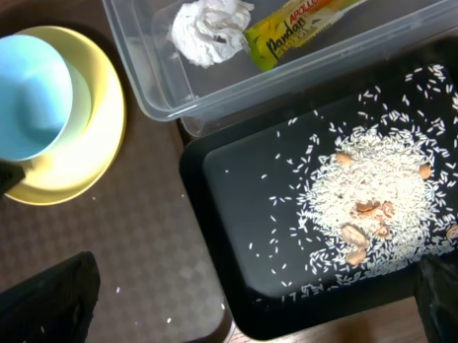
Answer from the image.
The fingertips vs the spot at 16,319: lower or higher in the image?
higher

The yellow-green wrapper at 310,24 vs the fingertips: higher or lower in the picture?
higher

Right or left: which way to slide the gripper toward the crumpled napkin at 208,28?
left

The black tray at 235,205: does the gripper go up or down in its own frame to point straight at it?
down

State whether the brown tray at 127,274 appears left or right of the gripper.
left

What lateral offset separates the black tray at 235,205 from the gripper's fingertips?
left: 18 millimeters

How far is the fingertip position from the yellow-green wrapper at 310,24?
approx. 255 millimeters

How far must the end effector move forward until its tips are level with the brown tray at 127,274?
approx. 182 millimeters

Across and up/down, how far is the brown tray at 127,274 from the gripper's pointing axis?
left: 132 millimeters / down: 172 millimeters

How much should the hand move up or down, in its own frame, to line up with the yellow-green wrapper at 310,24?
up: 67 millimeters

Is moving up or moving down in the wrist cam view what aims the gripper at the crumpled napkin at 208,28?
up

